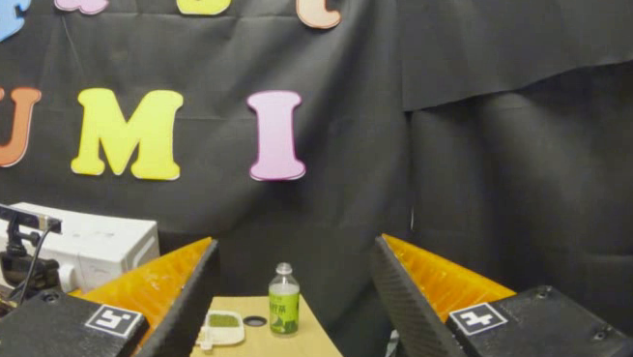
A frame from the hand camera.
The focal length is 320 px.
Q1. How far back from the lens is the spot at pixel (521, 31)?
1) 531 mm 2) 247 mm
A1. 1) 531 mm

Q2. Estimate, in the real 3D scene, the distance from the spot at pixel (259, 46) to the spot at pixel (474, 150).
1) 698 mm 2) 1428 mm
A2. 1) 698 mm

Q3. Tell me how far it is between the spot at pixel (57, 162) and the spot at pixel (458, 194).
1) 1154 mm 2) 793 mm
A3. 1) 1154 mm

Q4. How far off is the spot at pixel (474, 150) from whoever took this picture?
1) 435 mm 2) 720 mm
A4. 2) 720 mm

